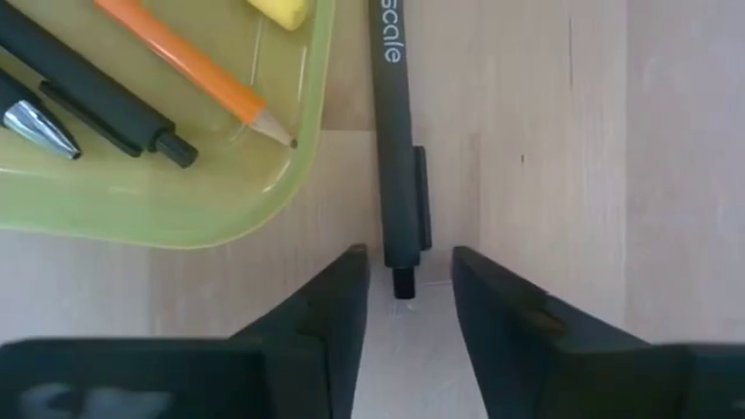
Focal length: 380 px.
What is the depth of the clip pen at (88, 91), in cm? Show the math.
Actual size: about 1.2 cm
Edges: (73, 113), (103, 72)
Size in pixels = sqrt((103 - 73)^2 + (113 - 72)^2) = 51 px
Distance = focal length * actual size / size in pixels = 380 * 1.2 / 51 = 8.9 cm
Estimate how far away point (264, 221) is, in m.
0.10
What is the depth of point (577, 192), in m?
0.11
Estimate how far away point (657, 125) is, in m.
0.11
